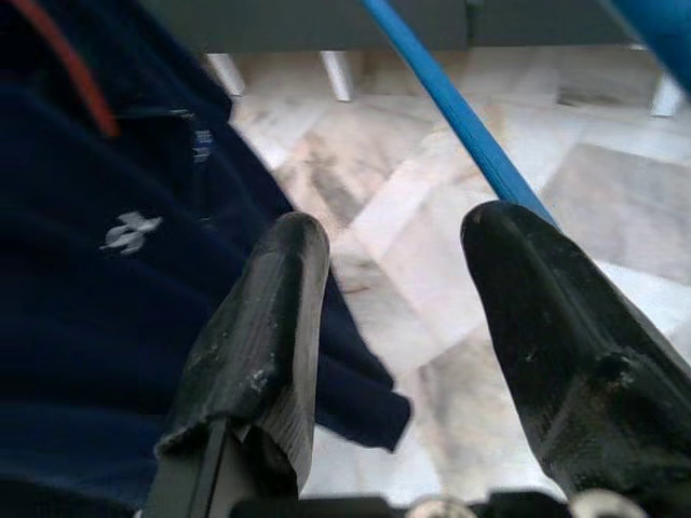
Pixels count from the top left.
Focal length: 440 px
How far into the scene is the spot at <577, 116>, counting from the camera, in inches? Approximately 36.1in.
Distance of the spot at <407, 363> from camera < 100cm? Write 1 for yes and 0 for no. 1
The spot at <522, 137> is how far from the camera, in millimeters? Somewhere near 931mm.
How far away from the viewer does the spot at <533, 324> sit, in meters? Approximately 0.068m.
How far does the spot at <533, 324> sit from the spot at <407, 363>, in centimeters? About 72.5cm.
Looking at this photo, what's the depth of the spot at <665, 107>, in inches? Somewhere near 34.0in.
